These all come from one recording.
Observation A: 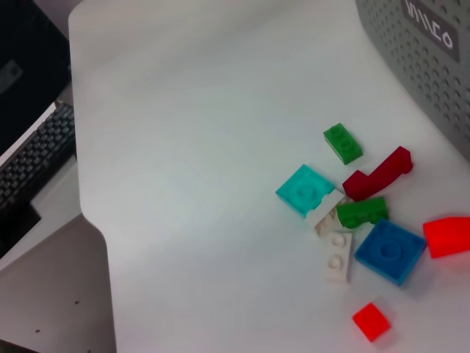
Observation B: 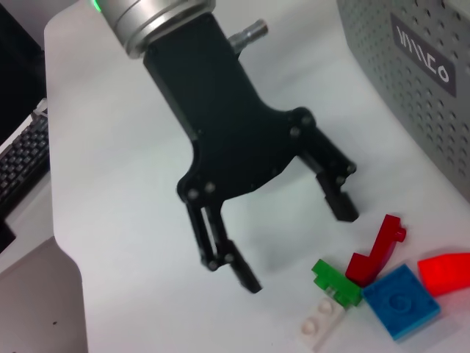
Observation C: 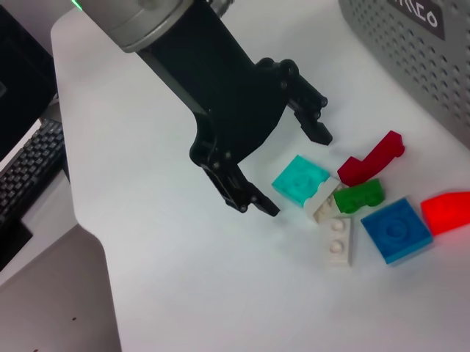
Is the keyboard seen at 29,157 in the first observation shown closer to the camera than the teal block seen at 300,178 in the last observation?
no
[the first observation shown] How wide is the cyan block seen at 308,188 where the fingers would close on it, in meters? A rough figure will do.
about 0.03 m
